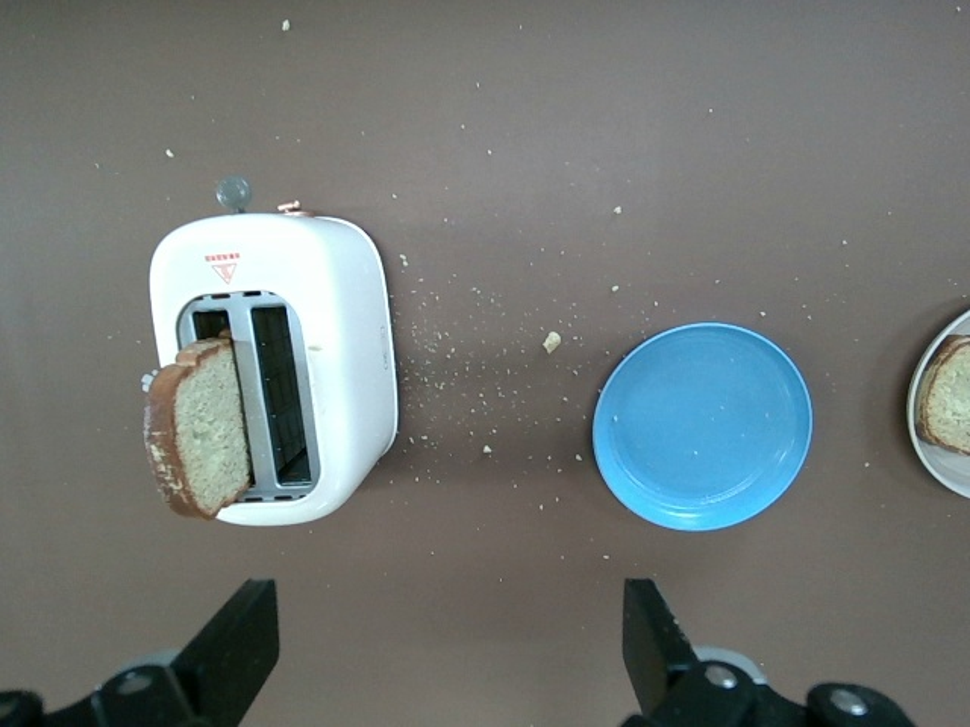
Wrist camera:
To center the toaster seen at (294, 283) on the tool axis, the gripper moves 4.7 inches left and 3.9 inches up.
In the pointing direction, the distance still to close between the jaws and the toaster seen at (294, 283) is 9.2 inches.
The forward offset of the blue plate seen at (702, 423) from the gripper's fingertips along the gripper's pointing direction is 15.3 inches.
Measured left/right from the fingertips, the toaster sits 4.7 inches left.
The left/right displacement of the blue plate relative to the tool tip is 8.2 inches right.
